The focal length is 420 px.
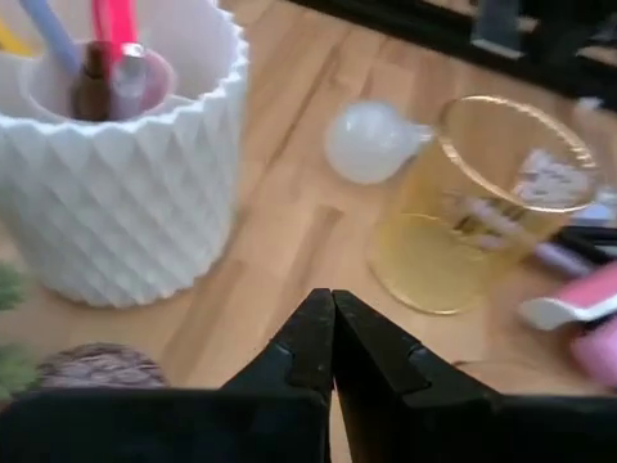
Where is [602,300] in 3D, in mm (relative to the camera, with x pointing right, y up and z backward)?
(161, -38, -238)

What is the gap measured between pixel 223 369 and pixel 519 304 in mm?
196

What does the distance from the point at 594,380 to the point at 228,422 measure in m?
0.28

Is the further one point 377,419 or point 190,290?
point 190,290

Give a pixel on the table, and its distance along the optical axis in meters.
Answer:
(274, 277), 0.258 meters

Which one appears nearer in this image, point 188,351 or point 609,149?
point 188,351

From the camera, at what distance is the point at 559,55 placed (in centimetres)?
45.1

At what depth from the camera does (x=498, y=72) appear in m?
0.48

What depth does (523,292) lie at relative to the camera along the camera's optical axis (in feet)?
0.94

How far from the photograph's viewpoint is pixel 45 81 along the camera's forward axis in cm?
16.2

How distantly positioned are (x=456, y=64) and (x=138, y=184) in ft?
1.42

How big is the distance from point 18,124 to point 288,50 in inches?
13.83

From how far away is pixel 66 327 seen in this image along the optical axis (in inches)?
8.26

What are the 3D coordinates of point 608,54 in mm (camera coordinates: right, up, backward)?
(341, 201, -496)

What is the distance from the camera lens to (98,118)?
0.527 ft

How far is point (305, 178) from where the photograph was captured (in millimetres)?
316

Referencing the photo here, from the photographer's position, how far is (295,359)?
0.07 m

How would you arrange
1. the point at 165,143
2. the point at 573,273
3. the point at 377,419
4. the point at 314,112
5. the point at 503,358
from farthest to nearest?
the point at 314,112
the point at 573,273
the point at 503,358
the point at 165,143
the point at 377,419
